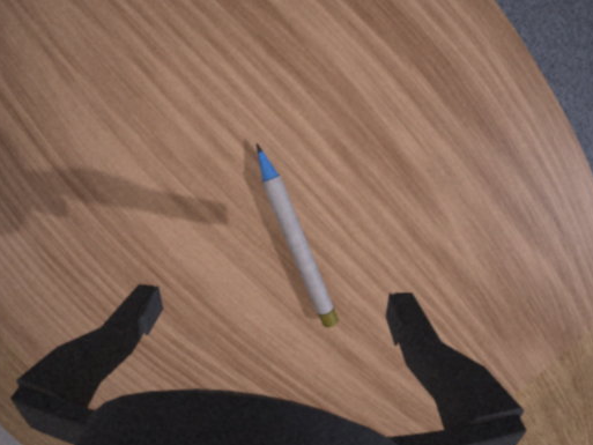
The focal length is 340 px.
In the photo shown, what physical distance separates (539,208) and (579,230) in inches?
1.62

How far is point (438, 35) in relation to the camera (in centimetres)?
13.3

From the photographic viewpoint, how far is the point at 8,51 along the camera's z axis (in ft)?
0.46

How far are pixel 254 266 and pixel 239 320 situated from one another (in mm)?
37

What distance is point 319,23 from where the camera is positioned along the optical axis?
135 millimetres

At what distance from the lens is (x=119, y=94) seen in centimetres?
14.8

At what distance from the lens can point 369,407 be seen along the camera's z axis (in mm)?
209

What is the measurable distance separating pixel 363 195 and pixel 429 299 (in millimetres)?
72

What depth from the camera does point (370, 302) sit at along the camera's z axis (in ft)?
0.59

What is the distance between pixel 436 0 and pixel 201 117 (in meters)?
0.12

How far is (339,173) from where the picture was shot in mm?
158

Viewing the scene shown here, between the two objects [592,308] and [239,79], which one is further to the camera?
[592,308]

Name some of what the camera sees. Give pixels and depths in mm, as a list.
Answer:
- pen (296, 240): 160 mm

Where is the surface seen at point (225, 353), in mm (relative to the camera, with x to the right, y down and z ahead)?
(-43, 80, 197)

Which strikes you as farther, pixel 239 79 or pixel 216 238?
pixel 216 238

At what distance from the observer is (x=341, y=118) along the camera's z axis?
149 millimetres

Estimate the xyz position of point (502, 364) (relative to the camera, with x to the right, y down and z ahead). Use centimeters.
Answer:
(14.2, 10.1, 19.6)
